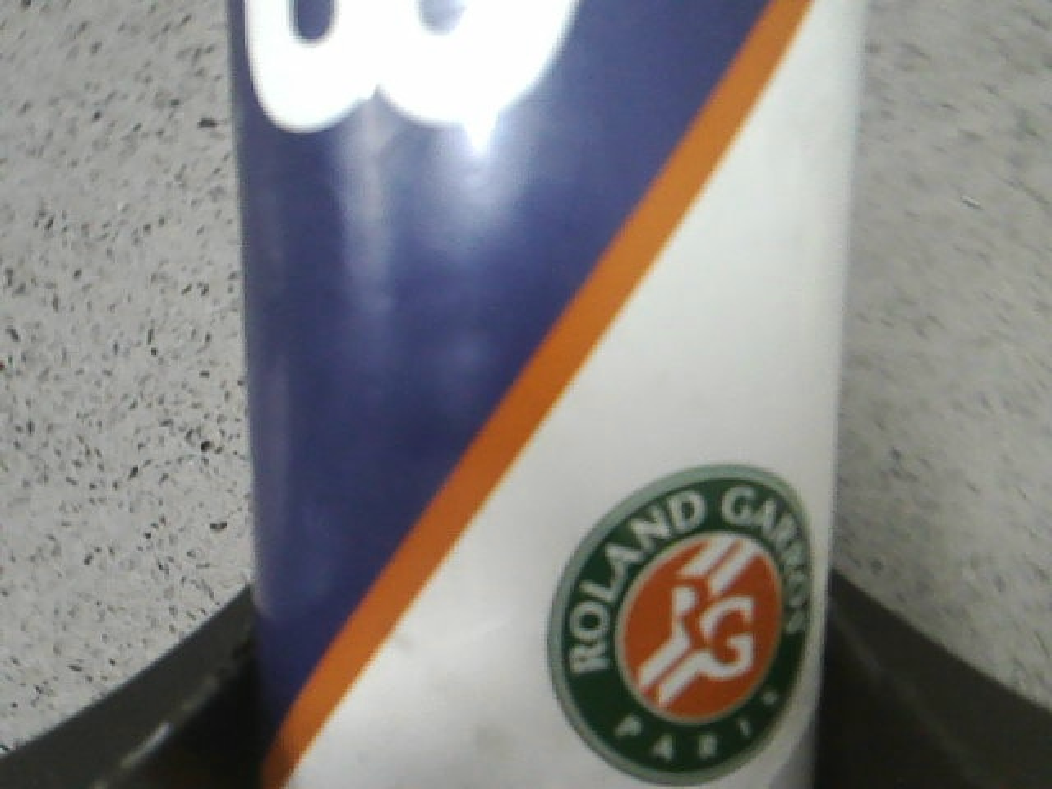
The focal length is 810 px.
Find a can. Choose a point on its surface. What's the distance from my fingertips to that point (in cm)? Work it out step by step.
Where the fingertips would meet: pixel (541, 597), depth ≈ 11.7 cm
Can: pixel (546, 229), depth ≈ 6.9 cm
Forward = object depth − fingertip depth = 6.9 − 11.7 = -4.8 cm
Right of the fingertips ≈ -0.1 cm
Down from the fingertips ≈ -4.4 cm
Straight-line distance = √(forward² + right² + down²) = √((-4.8)² + (-0.1)² + (-4.4)²) = 6.5 cm
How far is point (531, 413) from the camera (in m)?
0.071
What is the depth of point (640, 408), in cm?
7.2
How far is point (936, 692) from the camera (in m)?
0.073
